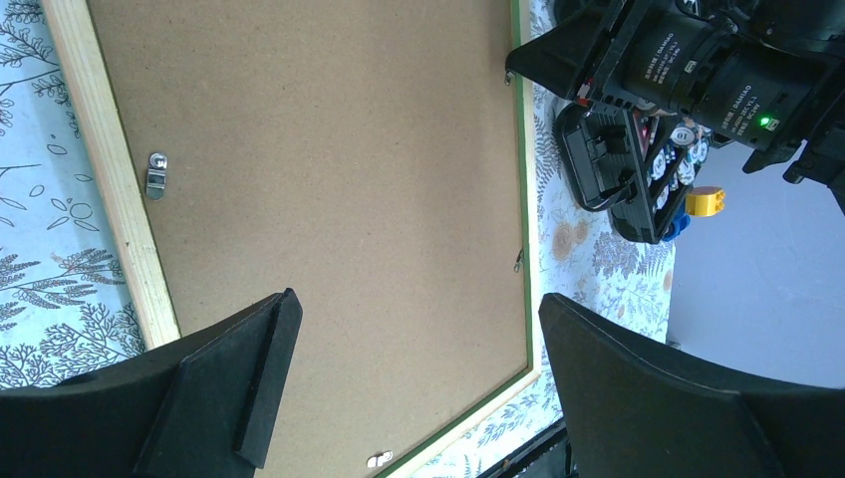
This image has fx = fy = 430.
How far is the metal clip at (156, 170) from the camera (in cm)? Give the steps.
Physical span ≈ 2.4 cm
Endpoints: (154, 199), (158, 153)
Span in the image = √((158 - 154)² + (199 - 153)²) = 46 px
Distance = focal length × physical span / span in the image = 430 × 2.4 / 46 = 22.4 cm
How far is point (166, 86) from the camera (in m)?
0.213
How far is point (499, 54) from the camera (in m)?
0.368
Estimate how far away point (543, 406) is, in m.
0.519
